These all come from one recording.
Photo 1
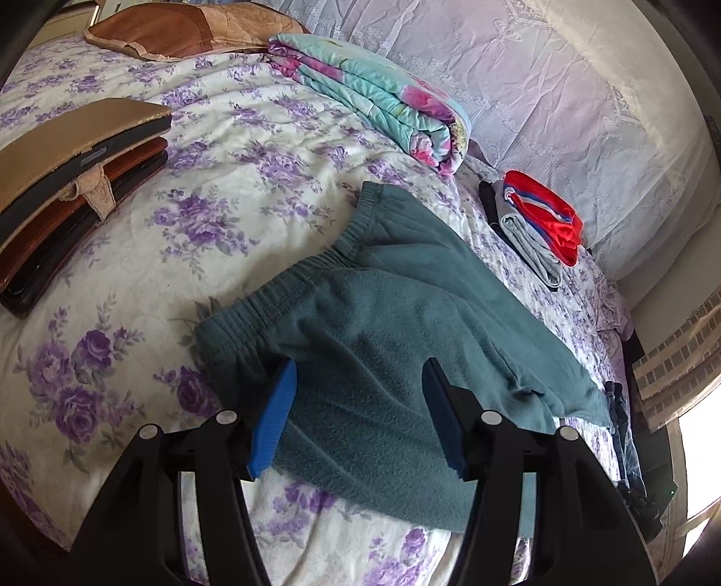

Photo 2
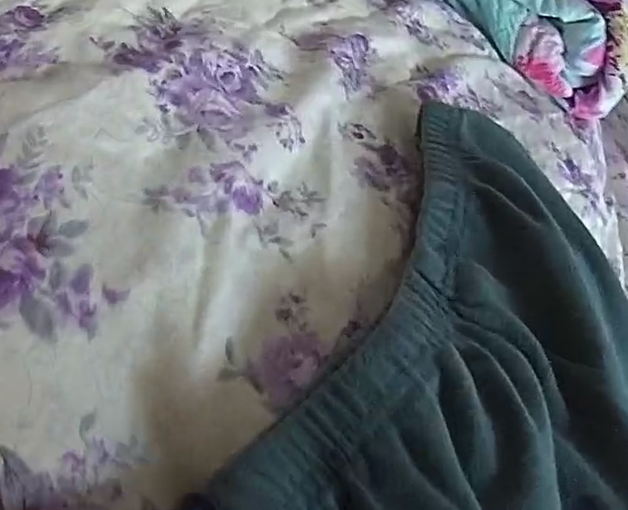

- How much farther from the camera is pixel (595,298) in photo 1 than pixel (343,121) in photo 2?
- 50.8 centimetres
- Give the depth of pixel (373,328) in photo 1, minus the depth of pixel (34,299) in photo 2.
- 3.1 centimetres
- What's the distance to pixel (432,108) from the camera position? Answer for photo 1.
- 37.7 centimetres
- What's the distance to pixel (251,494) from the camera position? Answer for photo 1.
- 7.4 centimetres
